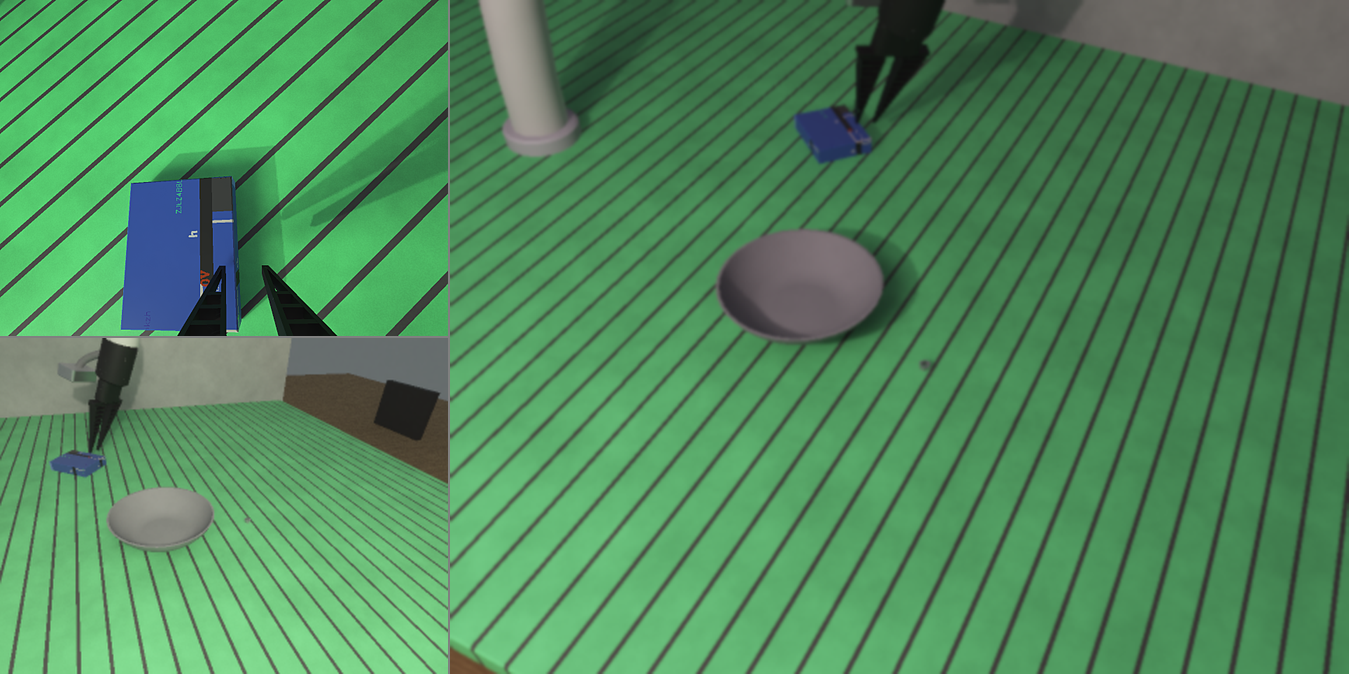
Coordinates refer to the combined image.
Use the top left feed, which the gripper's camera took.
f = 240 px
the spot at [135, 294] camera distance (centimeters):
14.7
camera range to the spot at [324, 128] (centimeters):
17.6
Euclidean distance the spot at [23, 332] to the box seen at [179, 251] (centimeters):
13.3
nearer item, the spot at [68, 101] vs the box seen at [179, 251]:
box seen at [179, 251]
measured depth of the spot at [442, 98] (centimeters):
16.8
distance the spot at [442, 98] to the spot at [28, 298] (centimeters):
32.6
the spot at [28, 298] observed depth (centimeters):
17.8
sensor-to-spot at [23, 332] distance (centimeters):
17.3
